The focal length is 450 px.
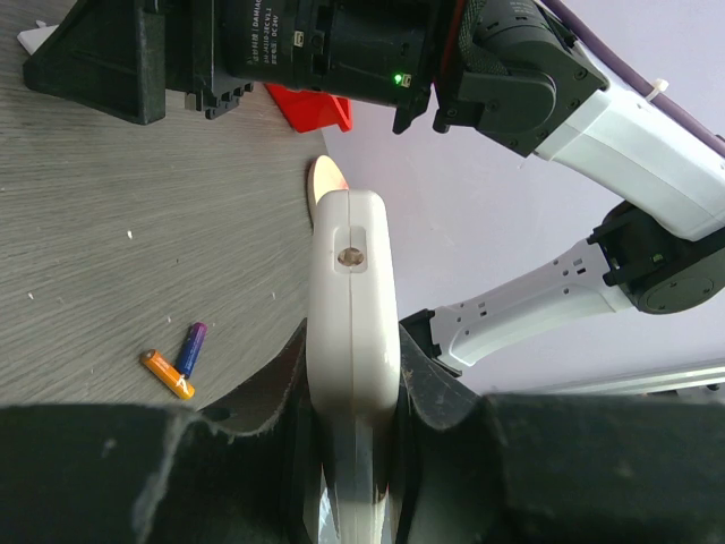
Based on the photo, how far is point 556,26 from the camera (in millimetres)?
248

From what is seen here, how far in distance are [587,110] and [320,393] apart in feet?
0.807

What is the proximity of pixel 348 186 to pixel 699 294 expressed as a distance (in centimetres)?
57.4

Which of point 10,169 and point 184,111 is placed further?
point 184,111

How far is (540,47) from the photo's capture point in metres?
0.215

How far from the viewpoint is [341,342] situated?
0.074 metres

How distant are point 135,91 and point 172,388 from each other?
0.578ft

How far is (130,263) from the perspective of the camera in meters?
0.281

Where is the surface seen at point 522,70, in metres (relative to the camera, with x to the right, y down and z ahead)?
(0.080, -0.102, 0.221)

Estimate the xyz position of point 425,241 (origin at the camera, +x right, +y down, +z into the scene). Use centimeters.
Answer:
(11.3, -5.9, 81.5)

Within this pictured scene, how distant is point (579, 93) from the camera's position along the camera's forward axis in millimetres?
235

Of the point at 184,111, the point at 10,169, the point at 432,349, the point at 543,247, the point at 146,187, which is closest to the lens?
the point at 10,169

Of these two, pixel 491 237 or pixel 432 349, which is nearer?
pixel 432 349

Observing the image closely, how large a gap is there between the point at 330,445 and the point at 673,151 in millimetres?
304

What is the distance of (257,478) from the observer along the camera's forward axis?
49 mm

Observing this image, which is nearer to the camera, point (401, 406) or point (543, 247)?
point (401, 406)

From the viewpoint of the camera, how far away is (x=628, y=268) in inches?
14.81

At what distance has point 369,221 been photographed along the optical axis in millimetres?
93

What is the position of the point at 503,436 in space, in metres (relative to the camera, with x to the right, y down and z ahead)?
(0.010, 0.011, 0.030)

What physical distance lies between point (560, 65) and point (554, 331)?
674 mm

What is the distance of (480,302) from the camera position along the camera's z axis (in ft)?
1.552

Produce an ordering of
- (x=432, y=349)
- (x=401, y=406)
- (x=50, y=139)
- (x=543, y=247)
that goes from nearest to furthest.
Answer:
(x=401, y=406)
(x=50, y=139)
(x=432, y=349)
(x=543, y=247)

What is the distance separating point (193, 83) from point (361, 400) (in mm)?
227
